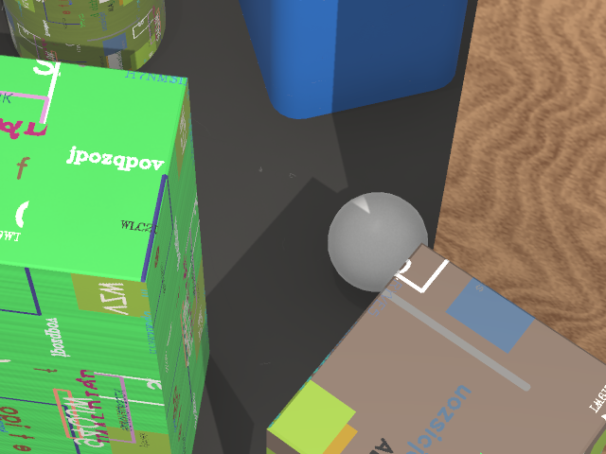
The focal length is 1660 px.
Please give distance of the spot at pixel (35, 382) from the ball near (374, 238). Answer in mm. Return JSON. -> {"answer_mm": 167}
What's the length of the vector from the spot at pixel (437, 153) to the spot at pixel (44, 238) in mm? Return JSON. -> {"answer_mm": 282}
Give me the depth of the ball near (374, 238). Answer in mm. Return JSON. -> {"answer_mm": 646}
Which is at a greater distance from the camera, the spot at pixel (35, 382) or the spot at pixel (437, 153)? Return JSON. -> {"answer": "spot at pixel (437, 153)"}
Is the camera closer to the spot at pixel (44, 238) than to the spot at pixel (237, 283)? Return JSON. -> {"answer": true}
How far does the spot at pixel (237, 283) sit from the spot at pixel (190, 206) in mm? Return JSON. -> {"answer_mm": 144}
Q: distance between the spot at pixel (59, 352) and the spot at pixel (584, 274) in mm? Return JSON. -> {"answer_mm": 161}
